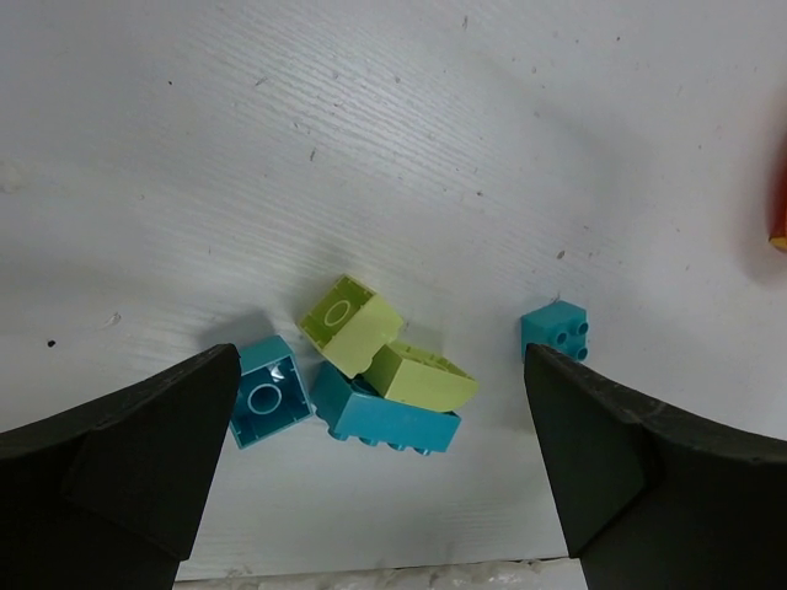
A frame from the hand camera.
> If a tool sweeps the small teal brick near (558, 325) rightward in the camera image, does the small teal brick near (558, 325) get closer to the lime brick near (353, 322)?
no
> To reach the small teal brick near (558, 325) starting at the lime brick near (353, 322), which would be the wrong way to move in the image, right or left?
left
